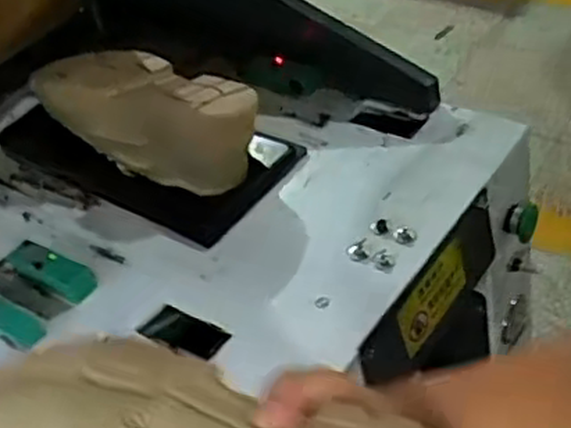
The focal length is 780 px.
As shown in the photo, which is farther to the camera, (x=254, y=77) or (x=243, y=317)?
(x=254, y=77)

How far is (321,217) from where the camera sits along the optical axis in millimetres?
717

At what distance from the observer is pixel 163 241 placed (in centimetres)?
72.2

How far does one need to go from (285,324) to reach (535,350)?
8.42 inches

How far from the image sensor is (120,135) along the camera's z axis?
77.8 cm

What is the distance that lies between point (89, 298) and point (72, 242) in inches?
3.33

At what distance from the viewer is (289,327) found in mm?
628

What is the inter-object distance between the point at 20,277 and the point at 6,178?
0.175 meters

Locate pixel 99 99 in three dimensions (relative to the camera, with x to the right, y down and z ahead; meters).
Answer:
(-0.180, -0.111, 0.773)

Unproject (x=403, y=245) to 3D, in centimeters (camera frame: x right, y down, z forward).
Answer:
(10.1, 2.7, 66.1)

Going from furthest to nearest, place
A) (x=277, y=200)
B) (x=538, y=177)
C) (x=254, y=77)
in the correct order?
(x=538, y=177) > (x=254, y=77) > (x=277, y=200)

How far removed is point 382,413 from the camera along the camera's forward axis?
1.340 ft

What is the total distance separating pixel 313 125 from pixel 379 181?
11.9 centimetres

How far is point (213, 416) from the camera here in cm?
39.3

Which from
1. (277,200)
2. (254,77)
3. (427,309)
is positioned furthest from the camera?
(254,77)

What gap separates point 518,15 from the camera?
8.867ft

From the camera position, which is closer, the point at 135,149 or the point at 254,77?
the point at 135,149

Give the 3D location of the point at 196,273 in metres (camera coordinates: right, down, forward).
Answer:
(-0.078, 0.052, 0.694)

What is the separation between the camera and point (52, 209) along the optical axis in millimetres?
810

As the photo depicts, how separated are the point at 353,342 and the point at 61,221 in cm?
34.5

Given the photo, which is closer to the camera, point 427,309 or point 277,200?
point 427,309

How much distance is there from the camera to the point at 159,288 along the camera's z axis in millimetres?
688

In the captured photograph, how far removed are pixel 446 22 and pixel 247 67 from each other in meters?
2.039
